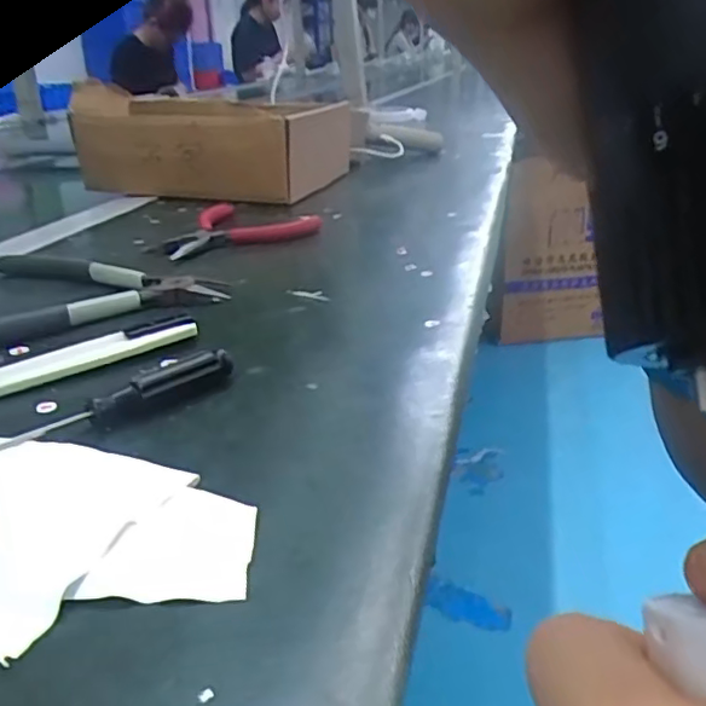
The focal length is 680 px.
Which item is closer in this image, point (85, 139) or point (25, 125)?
point (85, 139)

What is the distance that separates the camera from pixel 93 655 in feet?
0.511

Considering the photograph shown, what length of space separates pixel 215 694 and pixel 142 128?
21.08 inches

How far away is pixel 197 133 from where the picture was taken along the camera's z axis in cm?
56.5

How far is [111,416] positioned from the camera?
0.247 metres

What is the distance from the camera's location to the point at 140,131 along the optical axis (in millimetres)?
587

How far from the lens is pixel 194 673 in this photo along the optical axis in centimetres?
15.2

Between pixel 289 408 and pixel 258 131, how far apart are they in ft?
1.146

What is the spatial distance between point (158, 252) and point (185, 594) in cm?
30.0

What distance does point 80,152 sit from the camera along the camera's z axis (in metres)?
0.610

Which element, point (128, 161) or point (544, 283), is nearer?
point (128, 161)

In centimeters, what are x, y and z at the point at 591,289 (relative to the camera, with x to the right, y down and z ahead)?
(66.5, -17.7, 190.6)

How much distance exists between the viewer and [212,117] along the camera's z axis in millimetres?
558

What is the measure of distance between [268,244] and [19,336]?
187 mm

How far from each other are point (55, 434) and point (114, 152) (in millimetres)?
433

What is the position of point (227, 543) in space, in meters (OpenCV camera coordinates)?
(-0.035, 0.054, 0.193)

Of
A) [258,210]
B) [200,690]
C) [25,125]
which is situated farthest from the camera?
[25,125]

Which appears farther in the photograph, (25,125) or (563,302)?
(563,302)

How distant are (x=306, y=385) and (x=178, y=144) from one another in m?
0.379

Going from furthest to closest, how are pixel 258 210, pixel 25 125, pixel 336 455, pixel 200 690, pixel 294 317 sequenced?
pixel 25 125
pixel 258 210
pixel 294 317
pixel 336 455
pixel 200 690

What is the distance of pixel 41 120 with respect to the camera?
1.362 meters

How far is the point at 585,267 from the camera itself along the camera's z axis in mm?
1876

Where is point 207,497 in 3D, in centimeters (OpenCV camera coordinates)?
(-4.4, 4.4, 20.6)
